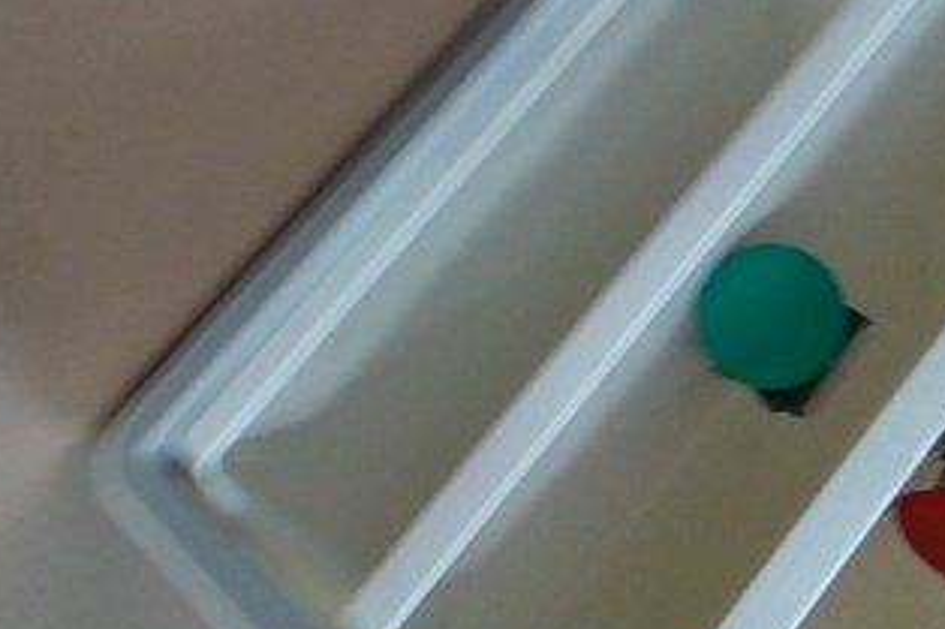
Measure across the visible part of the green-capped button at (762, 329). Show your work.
Actual span: about 3.8 cm
Edges: (726, 378), (818, 256)
Apparent span = sqrt((818 - 726)^2 + (378 - 256)^2) = 153 px
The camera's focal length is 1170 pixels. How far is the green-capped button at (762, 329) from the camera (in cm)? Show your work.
Distance from the camera = focal length * actual span / apparent span = 1170 * 3.8 / 153 = 29.1 cm
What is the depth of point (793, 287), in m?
0.286
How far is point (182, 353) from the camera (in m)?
0.294
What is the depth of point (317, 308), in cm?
29.3
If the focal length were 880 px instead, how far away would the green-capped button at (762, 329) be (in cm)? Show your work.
Distance from the camera = focal length * actual span / apparent span = 880 * 3.8 / 153 = 21.9 cm
